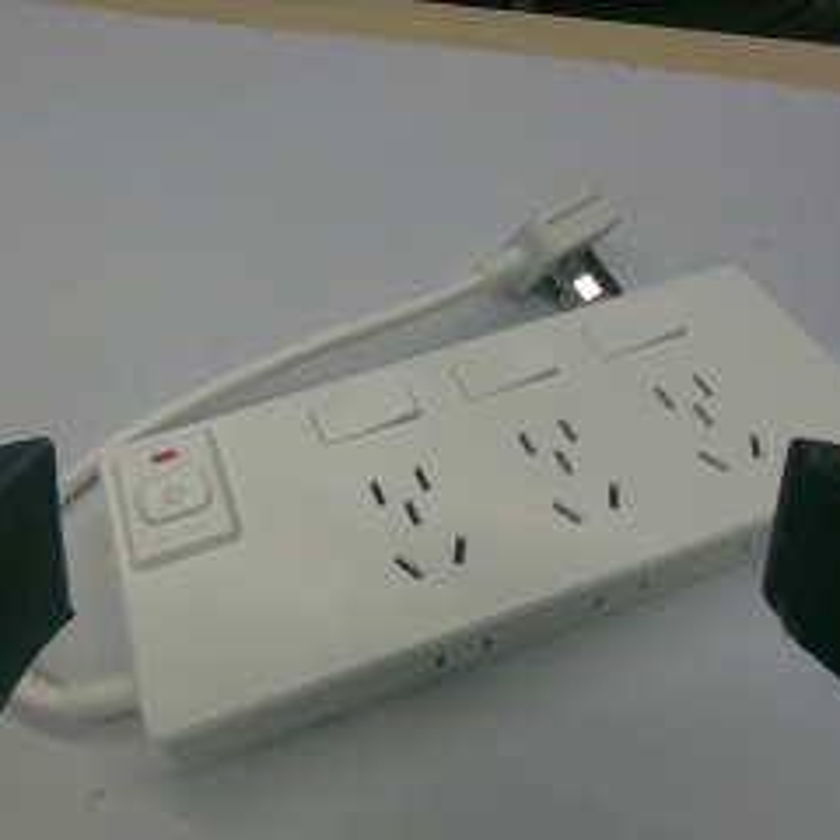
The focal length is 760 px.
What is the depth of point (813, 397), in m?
0.212
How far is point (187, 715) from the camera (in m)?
0.168
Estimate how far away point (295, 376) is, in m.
0.261
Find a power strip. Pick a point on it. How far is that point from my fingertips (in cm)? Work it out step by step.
Where the fingertips would meet: at (401, 477), depth ≈ 11.2 cm
Power strip: at (390, 523), depth ≈ 19.5 cm
Forward = object depth - fingertip depth = 19.5 - 11.2 = 8.3 cm
Right of the fingertips ≈ 0.4 cm
Down from the fingertips ≈ 1.8 cm
Total distance = sqrt(forward^2 + right^2 + down^2) = sqrt(8.3^2 + 0.4^2 + 1.8^2) = 8.5 cm
